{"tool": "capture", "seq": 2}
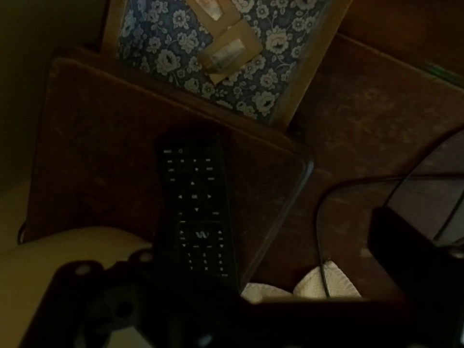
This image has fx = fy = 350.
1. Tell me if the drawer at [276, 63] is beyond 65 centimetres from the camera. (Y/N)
N
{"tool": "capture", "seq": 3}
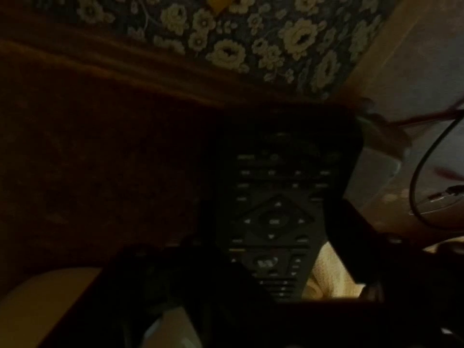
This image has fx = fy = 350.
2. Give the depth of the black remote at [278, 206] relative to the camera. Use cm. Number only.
15.2
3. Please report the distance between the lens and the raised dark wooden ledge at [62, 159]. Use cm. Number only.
15.9
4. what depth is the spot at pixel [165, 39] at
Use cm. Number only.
20.0
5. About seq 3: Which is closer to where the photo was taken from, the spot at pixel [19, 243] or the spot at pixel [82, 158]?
spot at pixel [82, 158]
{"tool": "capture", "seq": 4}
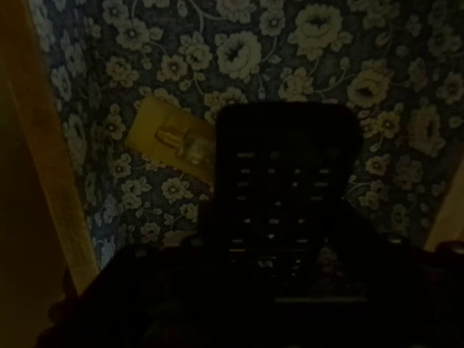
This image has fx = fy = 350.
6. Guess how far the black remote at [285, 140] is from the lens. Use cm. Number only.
12.6
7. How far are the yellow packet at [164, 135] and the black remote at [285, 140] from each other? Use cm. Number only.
7.2
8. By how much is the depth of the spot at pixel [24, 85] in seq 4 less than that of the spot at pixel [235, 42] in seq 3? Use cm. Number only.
9.8
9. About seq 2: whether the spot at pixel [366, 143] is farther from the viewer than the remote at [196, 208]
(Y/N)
Y
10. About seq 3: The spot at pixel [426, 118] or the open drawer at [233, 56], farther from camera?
spot at pixel [426, 118]
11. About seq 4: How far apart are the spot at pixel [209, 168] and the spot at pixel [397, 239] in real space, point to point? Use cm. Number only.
9.5
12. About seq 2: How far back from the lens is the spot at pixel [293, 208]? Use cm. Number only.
44.4
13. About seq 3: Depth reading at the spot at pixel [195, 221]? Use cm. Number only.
20.0
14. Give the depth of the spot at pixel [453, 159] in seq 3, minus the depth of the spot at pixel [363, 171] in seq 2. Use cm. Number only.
-5.5
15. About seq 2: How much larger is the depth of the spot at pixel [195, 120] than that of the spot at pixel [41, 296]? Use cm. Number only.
6.1
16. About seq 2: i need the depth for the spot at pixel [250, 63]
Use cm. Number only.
33.8
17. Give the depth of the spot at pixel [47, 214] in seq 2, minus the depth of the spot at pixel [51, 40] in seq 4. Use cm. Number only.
24.1
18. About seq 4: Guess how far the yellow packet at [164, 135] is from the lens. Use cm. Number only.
17.5
